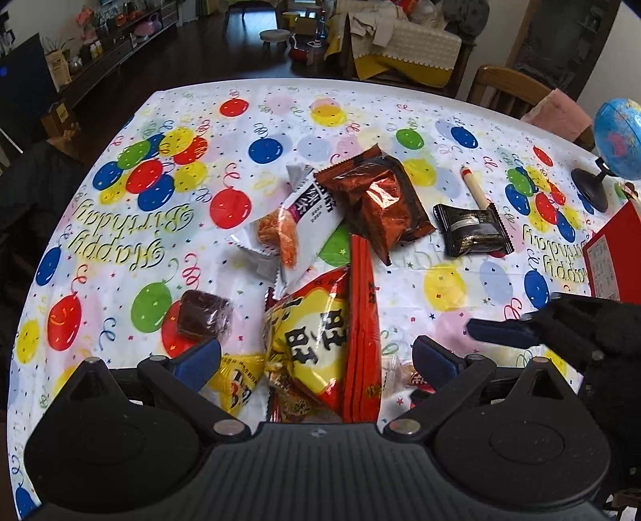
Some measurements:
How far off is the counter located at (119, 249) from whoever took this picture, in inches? I'd estimate 9.2 inches.
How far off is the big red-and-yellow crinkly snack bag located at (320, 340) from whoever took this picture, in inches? I'd estimate 5.7 inches.
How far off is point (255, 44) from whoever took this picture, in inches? I'd estimate 87.6 inches.
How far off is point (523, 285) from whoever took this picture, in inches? I'd estimate 9.8 inches.
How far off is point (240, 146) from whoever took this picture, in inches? I'd estimate 12.2 inches.
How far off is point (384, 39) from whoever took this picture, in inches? I'd estimate 52.5 inches.
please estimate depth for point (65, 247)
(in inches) 9.0 inches, roughly.
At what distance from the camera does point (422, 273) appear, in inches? I'd say 9.7 inches.
